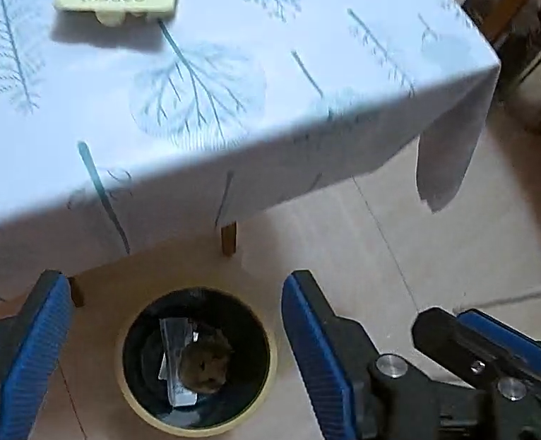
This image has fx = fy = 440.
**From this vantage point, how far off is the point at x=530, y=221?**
roughly 1.180 meters

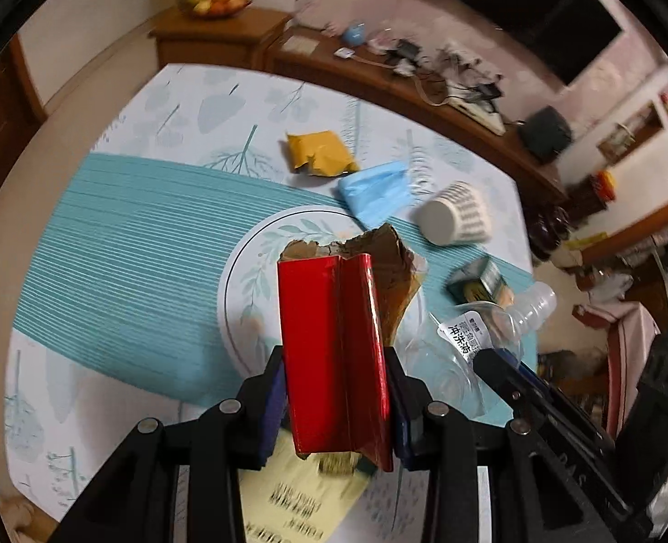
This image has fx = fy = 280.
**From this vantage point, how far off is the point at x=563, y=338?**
roughly 1.321 meters

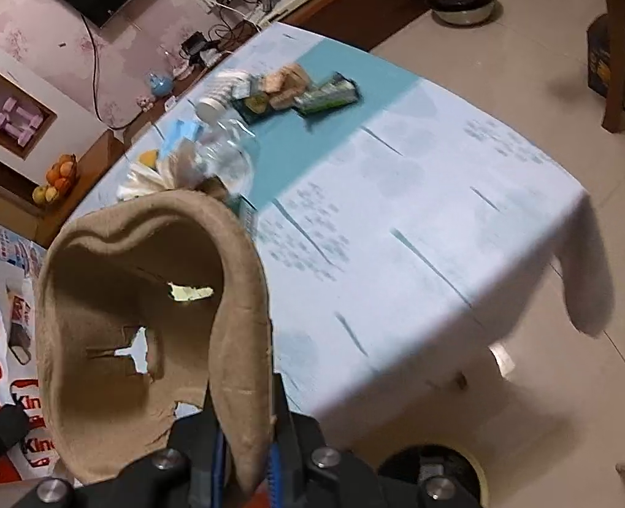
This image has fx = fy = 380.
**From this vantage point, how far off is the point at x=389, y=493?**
roughly 0.068 meters

